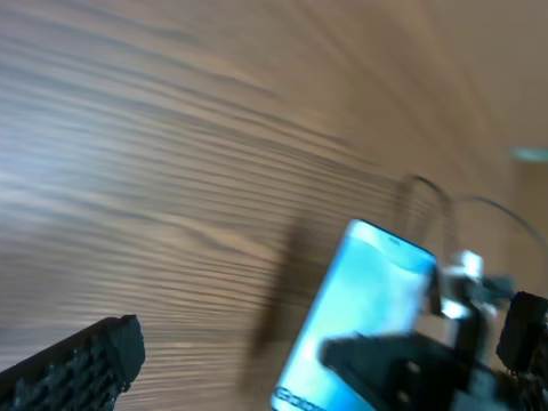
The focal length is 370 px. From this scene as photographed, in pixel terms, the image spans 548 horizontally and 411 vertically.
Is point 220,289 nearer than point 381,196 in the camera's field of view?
Yes

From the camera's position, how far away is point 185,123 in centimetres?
25.3

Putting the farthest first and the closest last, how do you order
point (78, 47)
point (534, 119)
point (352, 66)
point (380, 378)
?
point (534, 119) → point (352, 66) → point (380, 378) → point (78, 47)

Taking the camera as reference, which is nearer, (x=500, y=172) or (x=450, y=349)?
(x=450, y=349)

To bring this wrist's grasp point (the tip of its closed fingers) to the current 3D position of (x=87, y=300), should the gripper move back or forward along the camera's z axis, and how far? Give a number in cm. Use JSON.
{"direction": "forward", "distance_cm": 12.1}

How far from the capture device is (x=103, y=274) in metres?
0.221

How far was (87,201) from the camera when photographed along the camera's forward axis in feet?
0.701

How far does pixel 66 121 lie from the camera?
0.205 metres

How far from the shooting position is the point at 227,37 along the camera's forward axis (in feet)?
0.898

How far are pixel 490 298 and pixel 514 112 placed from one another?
0.640 m

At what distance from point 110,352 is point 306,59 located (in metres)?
0.305

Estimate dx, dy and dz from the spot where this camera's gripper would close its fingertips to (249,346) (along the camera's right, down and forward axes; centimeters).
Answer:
(-2.7, 8.0, 20.6)

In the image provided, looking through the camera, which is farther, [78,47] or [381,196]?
[381,196]

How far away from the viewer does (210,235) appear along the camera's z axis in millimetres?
271

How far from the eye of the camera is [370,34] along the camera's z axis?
1.334 feet

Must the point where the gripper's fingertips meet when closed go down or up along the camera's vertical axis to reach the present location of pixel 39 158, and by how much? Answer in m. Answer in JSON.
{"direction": "up", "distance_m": 0.058}

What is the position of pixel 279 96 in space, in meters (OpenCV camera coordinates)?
(0.005, -0.091, 0.312)

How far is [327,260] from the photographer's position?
368 millimetres

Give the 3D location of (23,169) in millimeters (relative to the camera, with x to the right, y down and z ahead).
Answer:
(-122, -18, 193)

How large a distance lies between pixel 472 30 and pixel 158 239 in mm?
552

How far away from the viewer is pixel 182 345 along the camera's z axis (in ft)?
0.848

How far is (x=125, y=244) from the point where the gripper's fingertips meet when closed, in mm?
165

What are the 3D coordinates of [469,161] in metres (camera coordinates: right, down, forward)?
(0.368, -0.083, 0.664)

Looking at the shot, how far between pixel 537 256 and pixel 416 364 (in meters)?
0.837

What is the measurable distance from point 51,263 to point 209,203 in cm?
10.1

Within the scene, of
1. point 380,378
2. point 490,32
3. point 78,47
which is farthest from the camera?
point 490,32

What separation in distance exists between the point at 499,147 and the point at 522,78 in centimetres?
23.0
